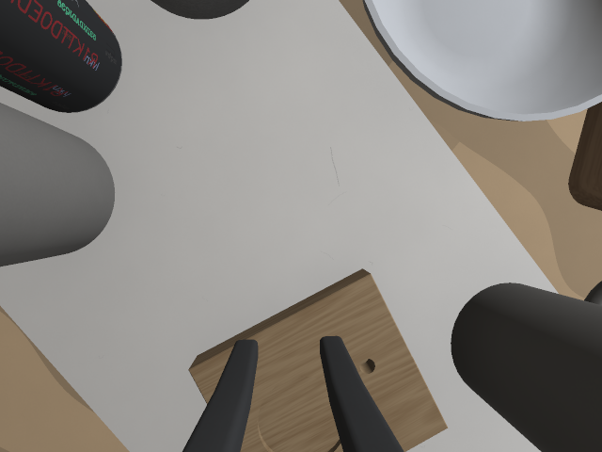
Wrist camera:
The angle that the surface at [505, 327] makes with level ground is 90°.
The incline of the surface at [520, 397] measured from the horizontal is 90°.
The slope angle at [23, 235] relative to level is 89°.
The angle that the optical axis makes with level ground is 86°.
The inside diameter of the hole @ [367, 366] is 0.8 centimeters.
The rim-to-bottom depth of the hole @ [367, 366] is 1.1 centimeters.
